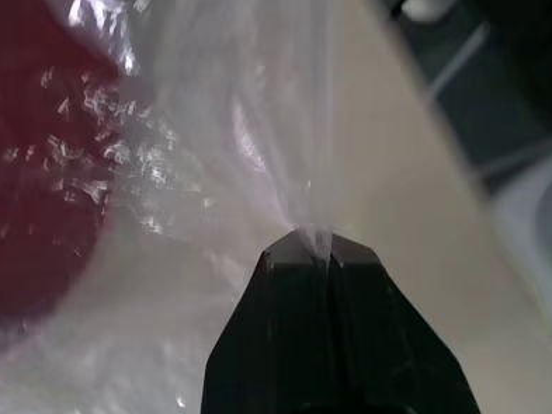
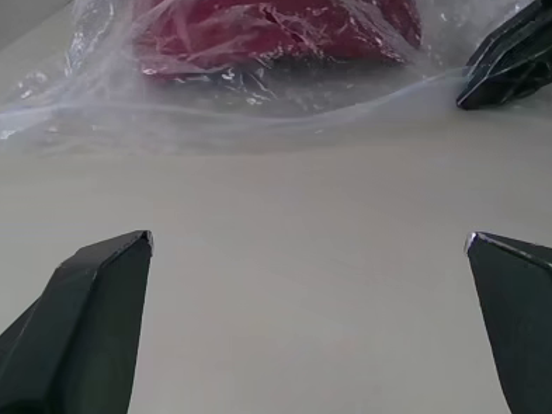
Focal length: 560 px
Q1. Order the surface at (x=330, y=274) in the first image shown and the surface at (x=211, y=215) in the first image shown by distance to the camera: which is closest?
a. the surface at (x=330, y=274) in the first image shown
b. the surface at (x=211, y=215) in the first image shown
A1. a.

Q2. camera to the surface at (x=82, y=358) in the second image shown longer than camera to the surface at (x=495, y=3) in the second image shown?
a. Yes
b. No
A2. b.

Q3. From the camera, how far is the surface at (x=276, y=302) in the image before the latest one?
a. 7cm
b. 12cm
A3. a.

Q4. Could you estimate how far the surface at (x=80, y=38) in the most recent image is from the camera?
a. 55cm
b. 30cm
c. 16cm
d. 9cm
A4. b.

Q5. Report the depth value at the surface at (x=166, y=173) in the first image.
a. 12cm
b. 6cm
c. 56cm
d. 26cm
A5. a.

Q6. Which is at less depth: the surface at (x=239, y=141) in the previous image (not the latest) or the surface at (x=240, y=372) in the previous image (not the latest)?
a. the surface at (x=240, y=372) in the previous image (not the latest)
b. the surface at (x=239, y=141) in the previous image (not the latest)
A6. a.

